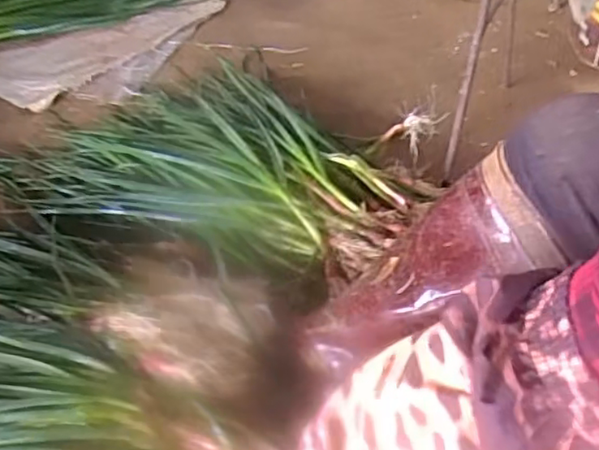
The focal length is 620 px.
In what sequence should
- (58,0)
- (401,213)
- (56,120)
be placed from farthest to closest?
(58,0)
(56,120)
(401,213)

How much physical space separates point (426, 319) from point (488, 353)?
228 millimetres

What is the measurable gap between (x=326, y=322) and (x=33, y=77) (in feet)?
3.572

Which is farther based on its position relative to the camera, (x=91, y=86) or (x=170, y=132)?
(x=91, y=86)

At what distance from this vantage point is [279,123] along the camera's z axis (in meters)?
0.982

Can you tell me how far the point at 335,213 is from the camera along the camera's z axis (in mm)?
835

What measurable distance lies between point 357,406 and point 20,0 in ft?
5.130

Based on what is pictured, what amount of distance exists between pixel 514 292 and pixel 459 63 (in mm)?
1120

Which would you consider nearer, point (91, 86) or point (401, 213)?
point (401, 213)

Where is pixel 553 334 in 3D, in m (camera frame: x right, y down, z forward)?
(0.112, 0.048, 0.275)

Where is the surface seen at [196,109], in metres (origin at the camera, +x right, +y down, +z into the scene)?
(-0.172, -0.194, 1.047)

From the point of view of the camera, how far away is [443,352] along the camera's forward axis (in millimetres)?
314

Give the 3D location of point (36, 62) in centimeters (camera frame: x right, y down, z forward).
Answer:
(-60.8, -37.5, 144.2)

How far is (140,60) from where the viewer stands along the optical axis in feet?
4.603

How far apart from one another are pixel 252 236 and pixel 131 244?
0.554ft

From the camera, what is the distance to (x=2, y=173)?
1056 mm

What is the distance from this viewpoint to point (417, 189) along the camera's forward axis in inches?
35.30

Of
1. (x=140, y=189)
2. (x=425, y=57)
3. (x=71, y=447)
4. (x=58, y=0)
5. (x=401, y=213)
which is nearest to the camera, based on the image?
(x=71, y=447)

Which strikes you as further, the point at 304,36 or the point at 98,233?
the point at 304,36

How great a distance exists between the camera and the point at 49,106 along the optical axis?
4.029 feet

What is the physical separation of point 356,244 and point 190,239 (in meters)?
0.227

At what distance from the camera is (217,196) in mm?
878

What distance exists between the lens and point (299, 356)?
620 mm
